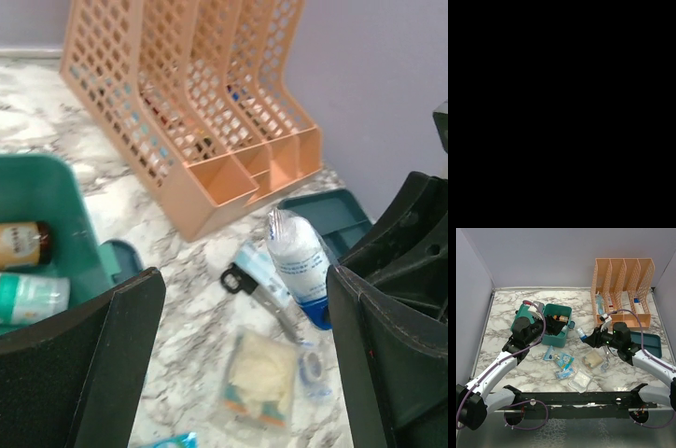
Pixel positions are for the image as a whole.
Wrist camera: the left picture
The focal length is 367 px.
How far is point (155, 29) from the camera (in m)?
0.49
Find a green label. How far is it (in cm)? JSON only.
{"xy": [6, 294], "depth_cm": 30.3}
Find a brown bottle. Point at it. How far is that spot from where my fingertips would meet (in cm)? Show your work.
Where the fingertips would meet: pixel (244, 274), depth ~ 14.9 cm
Brown bottle: pixel (6, 245), depth ~ 32.4 cm
Forward = object depth - fingertip depth = 32.4 - 14.9 = 17.5 cm
Right of the fingertips ~ -22.1 cm
Down from the fingertips ~ -0.4 cm
Straight-line distance = sqrt(forward**2 + right**2 + down**2) = sqrt(17.5**2 + (-22.1)**2 + (-0.4)**2) = 28.2 cm
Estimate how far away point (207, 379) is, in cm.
40.4
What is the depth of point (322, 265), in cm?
21.2
